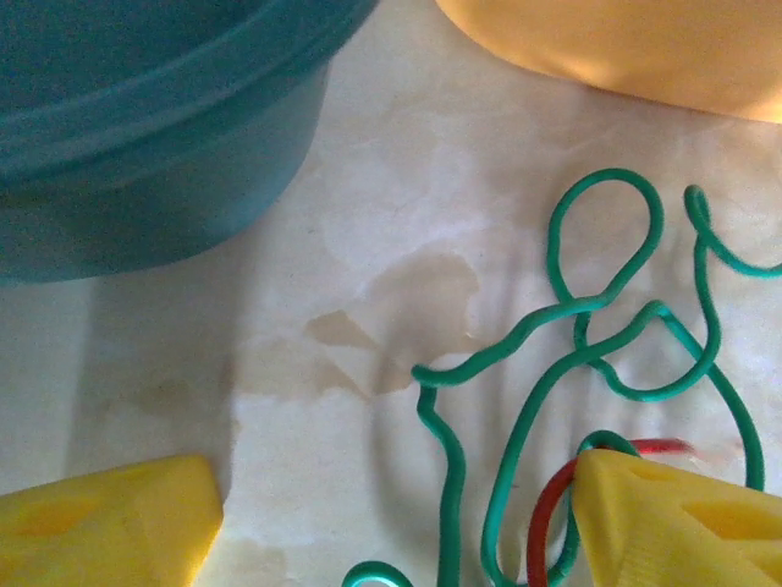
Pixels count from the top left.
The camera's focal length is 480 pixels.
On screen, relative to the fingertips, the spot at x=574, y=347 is higher.
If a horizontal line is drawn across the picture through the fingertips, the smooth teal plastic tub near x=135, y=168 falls above it.
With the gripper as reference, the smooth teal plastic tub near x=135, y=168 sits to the left.
